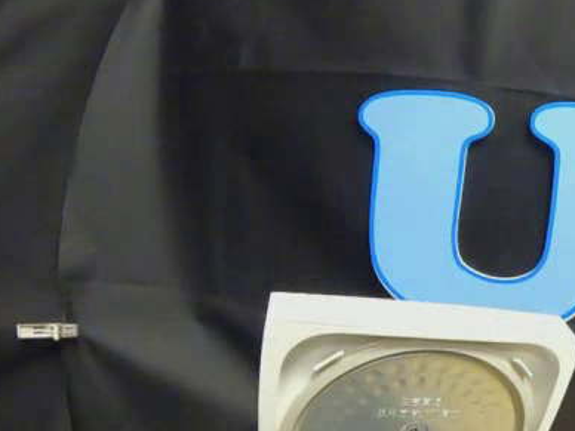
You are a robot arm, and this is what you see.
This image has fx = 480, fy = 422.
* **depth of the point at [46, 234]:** 69.7 centimeters
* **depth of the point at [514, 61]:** 47.1 centimeters
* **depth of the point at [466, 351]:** 29.8 centimeters
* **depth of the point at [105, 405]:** 73.2 centimeters
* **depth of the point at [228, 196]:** 72.7 centimeters
